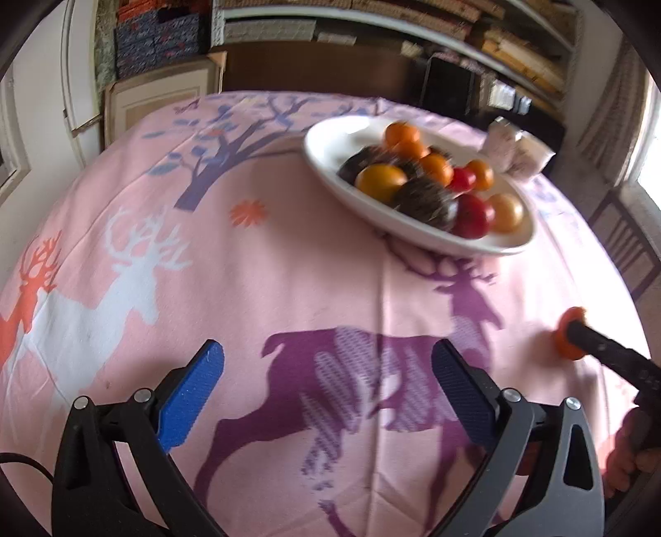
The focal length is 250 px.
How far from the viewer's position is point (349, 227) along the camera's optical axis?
19.3 centimetres

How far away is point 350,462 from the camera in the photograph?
3.75 inches

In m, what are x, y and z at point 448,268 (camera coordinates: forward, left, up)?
(0.180, -0.093, 0.003)

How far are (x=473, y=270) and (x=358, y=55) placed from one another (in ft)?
3.550

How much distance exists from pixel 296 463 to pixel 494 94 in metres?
3.015

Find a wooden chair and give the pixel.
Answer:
(628, 252)

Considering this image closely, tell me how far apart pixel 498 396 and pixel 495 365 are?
8.9cm

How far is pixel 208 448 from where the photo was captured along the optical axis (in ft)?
0.293

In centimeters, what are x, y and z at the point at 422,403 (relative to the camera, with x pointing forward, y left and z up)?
(11.7, -5.1, -7.1)

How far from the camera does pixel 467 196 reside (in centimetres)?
17.4

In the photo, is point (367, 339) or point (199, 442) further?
point (367, 339)

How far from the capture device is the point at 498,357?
0.137 meters

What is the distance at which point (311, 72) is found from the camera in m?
0.826

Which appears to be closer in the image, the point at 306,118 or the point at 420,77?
the point at 306,118

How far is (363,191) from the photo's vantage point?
0.169 metres

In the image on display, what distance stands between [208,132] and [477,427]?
0.404 m

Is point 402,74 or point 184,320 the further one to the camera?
point 402,74

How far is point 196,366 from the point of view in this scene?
0.085 m
